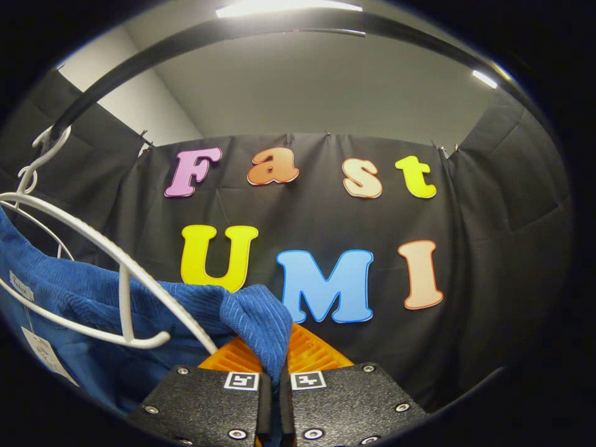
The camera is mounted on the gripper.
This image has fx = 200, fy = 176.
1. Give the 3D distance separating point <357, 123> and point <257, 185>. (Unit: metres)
2.13 meters
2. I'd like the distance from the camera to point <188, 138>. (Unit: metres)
2.15 meters
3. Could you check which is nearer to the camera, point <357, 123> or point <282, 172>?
point <282, 172>
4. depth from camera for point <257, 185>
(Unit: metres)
0.78 meters
